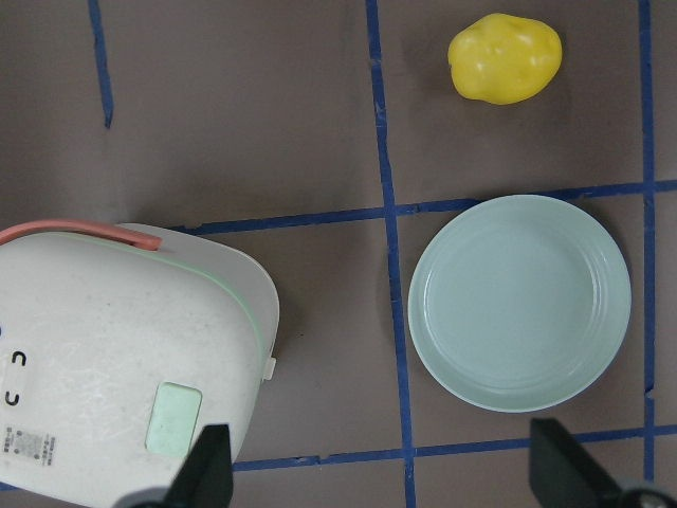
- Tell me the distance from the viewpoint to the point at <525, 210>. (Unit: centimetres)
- approximately 43.4 cm
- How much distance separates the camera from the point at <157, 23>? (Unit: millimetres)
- approximately 429 mm
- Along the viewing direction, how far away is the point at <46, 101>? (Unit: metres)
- approximately 0.439 m
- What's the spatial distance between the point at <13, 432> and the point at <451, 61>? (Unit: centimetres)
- approximately 40.4 cm
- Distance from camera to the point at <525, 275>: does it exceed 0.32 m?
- yes
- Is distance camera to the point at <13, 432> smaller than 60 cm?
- yes
